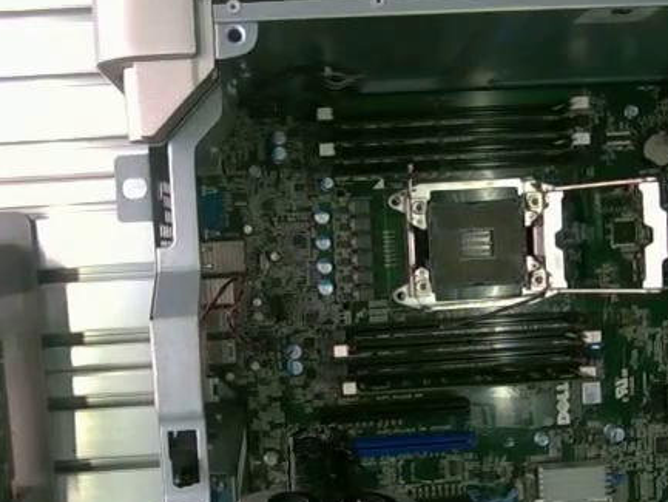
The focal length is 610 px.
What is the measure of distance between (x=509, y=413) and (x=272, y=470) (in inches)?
5.81

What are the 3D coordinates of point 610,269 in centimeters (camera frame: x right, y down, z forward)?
(16.6, 1.1, 37.6)

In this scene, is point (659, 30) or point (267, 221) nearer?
point (659, 30)

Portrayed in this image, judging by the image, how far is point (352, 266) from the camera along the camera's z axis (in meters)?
0.36

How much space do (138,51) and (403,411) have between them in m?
0.25

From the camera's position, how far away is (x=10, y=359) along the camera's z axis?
1.171 ft

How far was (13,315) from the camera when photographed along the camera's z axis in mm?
355

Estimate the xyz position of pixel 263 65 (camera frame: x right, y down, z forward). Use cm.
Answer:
(-3.3, -8.6, 28.3)

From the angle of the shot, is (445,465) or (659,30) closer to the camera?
(659,30)

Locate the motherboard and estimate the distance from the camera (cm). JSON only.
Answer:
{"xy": [296, 281], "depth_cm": 35.9}

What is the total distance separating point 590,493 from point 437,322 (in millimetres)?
141

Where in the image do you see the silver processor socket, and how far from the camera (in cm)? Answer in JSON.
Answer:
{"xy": [474, 241], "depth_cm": 36.7}

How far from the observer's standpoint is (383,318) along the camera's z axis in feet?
1.19

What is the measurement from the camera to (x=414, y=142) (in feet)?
1.19

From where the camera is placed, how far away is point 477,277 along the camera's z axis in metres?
0.37

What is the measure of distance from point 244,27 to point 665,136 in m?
0.28

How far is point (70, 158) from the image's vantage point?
0.36 meters

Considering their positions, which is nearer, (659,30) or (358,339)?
(659,30)

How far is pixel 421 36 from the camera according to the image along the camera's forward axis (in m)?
0.25
